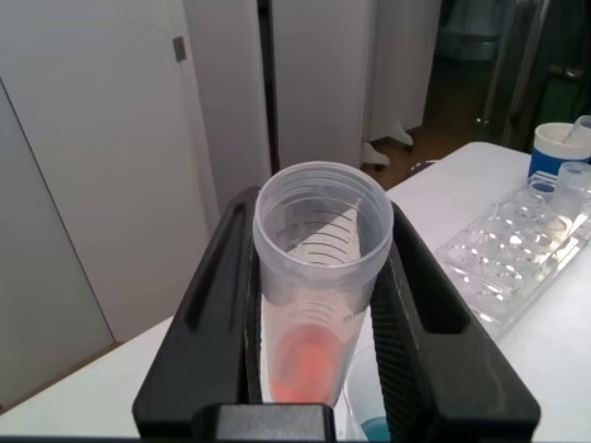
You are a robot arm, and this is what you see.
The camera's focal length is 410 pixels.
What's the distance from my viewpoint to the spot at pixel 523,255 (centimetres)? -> 43.0 centimetres
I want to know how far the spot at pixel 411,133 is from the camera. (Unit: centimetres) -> 239.7 centimetres
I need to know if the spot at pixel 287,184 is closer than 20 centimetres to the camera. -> yep
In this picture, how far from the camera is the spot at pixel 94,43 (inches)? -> 30.4 inches
